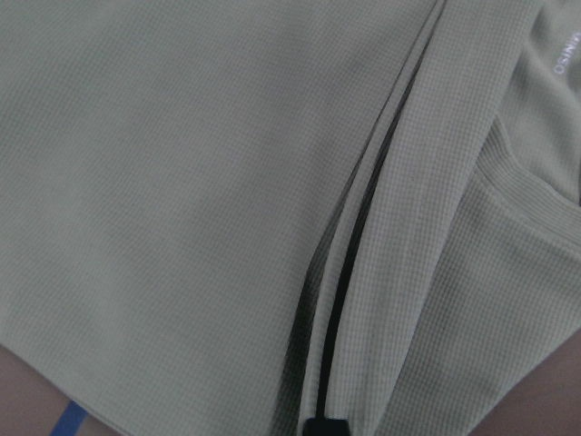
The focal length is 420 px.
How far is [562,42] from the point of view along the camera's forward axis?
0.205 meters

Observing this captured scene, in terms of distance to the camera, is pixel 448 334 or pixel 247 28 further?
pixel 247 28

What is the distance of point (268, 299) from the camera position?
0.185 metres

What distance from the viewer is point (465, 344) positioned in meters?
0.182

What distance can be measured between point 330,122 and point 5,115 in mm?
155

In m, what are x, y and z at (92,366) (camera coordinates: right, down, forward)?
(-0.086, 0.065, 0.181)

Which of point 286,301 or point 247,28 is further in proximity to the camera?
point 247,28

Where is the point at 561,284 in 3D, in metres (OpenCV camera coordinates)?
(0.119, 0.030, 0.184)

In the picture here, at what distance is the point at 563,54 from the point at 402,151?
10.2cm

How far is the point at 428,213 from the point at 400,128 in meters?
0.040

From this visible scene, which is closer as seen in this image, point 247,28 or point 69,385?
point 69,385

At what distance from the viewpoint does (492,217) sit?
0.191 metres

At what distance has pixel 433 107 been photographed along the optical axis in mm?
186

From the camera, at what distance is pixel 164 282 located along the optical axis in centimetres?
18.7

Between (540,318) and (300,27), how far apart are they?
0.575 ft

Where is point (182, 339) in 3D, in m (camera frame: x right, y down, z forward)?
(-0.047, 0.053, 0.183)

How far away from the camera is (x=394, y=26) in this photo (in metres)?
0.208

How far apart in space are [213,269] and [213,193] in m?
0.035

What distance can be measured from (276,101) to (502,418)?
173mm

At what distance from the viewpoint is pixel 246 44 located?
8.19 inches

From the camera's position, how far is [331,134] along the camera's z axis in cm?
19.9
